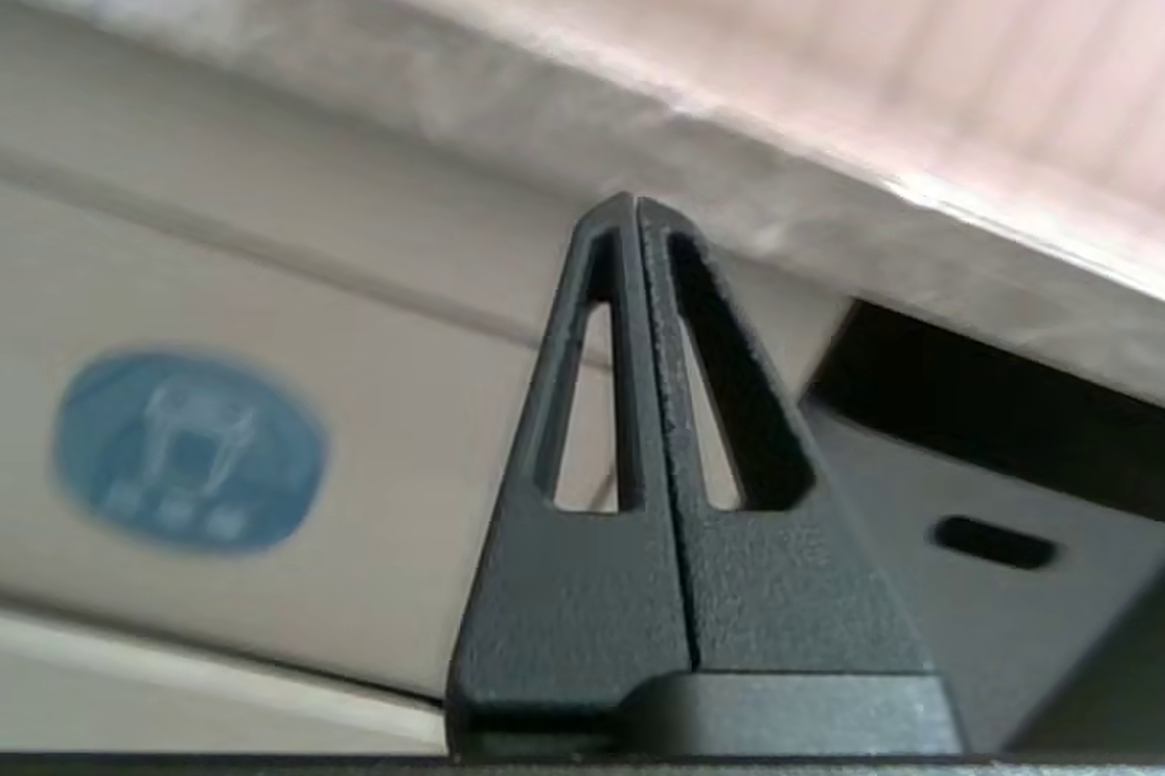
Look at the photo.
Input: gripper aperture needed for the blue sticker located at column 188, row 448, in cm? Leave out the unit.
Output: 9.6
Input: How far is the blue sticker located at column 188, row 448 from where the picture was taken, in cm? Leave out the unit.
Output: 35.2
